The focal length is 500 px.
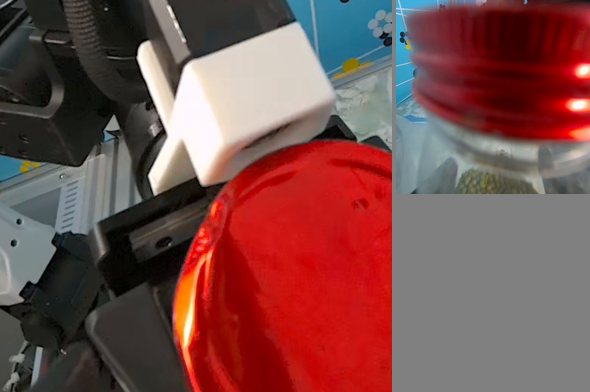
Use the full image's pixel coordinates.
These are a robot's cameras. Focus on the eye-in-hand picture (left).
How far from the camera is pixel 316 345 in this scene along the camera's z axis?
8.2cm

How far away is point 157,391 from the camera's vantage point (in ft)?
0.498

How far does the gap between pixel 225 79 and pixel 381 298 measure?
0.167 feet

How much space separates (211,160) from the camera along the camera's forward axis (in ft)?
0.363

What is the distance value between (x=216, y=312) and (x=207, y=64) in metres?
0.047

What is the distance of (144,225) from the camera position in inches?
7.21

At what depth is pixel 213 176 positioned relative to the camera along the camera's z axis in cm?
11.6

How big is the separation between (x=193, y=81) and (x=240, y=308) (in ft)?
0.147

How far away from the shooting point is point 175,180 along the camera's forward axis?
0.181 m

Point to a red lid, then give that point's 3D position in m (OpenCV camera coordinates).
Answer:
(346, 331), at (0.024, 0.020, 0.082)

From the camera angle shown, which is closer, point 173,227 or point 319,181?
point 319,181

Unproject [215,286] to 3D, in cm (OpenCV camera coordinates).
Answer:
(0.4, 1.3, 8.9)

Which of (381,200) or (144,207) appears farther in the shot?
(144,207)

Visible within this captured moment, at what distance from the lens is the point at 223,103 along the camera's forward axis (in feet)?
0.344

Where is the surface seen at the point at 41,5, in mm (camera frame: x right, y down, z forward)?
(-66, -78, 221)

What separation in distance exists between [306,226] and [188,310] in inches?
0.94

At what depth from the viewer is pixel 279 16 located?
10.9cm
